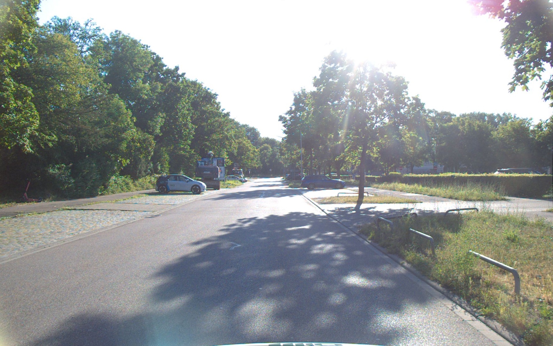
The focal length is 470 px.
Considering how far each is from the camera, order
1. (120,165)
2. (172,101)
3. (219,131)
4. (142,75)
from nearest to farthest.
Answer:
(120,165)
(142,75)
(172,101)
(219,131)

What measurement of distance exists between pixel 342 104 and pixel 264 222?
471 inches

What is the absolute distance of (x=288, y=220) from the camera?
15.9 meters

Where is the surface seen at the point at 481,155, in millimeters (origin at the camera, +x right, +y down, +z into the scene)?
(29123, -2075, 67669)

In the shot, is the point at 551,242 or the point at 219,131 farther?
the point at 219,131

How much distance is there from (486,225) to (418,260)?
593 cm

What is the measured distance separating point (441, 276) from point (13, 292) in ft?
19.4

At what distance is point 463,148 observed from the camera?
7175 cm

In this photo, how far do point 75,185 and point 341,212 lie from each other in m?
18.4

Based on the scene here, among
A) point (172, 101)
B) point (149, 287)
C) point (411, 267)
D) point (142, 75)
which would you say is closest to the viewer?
point (149, 287)

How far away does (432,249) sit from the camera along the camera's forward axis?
28.0 feet

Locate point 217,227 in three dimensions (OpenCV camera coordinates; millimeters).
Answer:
(-1866, 1592, 13548)

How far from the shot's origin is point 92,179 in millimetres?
31107

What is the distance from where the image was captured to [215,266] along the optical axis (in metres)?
7.80

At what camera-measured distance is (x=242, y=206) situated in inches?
898

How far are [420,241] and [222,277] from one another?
445cm

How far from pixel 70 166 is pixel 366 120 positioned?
60.6ft

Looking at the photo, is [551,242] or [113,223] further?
[113,223]

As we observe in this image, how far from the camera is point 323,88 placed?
28345 mm

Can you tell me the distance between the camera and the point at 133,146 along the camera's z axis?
117 ft

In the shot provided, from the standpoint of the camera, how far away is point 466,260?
7.74m

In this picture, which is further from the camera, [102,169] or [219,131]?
[219,131]

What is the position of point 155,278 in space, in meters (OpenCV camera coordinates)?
(-1.85, 1.52, 6.84)
